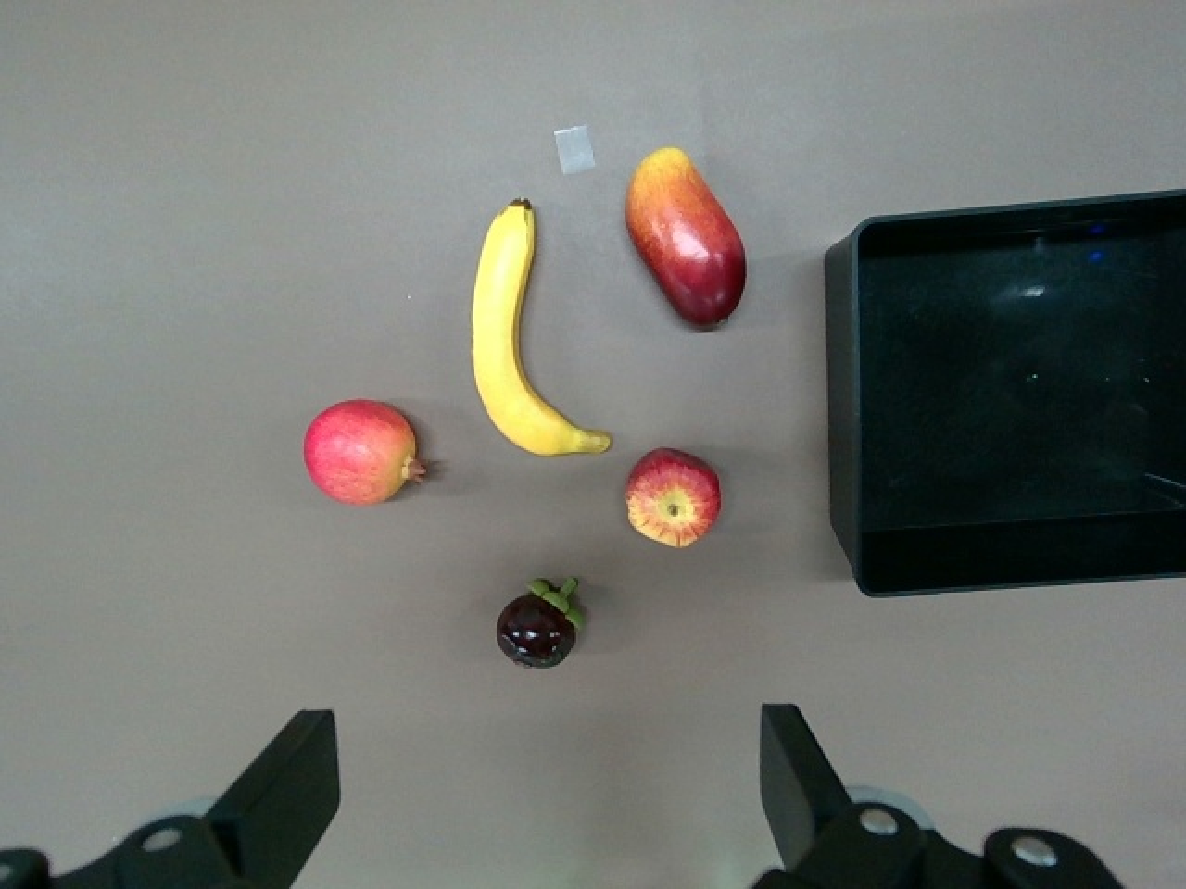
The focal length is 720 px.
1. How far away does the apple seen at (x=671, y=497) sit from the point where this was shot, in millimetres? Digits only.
500
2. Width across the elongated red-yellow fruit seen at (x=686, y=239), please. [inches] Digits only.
2.5
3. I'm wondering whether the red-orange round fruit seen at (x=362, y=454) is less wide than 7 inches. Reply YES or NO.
YES
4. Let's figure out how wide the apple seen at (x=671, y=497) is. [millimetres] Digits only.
67
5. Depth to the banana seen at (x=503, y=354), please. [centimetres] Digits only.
50.5
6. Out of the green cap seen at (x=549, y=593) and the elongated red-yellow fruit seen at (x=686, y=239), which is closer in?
elongated red-yellow fruit
